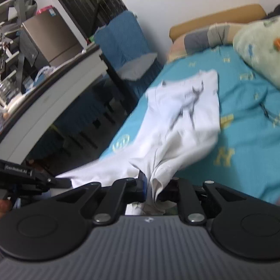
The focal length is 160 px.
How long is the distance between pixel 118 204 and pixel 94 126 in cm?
190.3

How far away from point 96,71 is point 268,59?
3.227 feet

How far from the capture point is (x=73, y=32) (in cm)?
171.1

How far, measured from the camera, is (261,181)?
9.65 inches

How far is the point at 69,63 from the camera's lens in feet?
2.72

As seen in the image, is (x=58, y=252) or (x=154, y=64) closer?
(x=58, y=252)

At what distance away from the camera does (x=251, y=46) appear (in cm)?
39.2

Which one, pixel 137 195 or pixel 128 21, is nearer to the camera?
pixel 137 195

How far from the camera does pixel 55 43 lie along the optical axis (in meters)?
1.58

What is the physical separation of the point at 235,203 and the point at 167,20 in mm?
1552

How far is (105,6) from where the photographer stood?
135.9 cm

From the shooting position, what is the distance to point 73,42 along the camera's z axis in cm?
175.9

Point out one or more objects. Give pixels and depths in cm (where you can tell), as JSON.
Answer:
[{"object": "shirt", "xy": [181, 120], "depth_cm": 45.0}, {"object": "glass jar", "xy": [7, 92]}, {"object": "desk", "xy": [46, 96], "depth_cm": 75.7}]

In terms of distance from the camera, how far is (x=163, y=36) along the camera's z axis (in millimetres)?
1287

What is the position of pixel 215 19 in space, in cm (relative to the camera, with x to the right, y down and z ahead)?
(55.5, -90.4, 84.7)

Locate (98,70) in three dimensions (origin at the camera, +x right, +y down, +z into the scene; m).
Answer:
(-0.289, -0.468, 1.002)

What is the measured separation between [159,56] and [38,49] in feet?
4.92

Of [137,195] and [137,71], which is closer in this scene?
[137,195]
